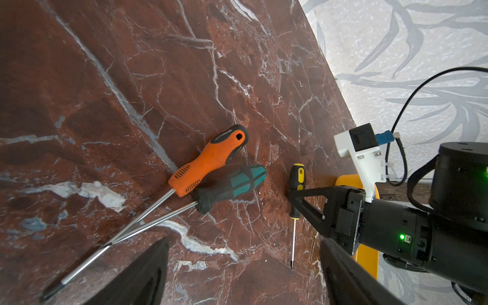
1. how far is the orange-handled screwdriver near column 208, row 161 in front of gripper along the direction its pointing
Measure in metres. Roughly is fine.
0.09 metres
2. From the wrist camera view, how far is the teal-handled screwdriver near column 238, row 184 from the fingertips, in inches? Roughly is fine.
4 inches
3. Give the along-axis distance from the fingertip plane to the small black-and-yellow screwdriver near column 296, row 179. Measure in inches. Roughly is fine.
6 inches
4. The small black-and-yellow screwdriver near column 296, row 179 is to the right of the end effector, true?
yes
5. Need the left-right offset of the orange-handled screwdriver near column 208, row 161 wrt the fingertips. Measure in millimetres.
35 millimetres left
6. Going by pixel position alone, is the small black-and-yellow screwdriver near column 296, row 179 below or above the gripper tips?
above
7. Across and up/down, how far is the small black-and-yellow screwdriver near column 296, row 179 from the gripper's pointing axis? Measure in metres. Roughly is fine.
0.09 metres right; 0.07 metres down
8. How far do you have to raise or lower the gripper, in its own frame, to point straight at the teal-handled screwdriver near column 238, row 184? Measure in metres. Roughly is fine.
0.03 metres down
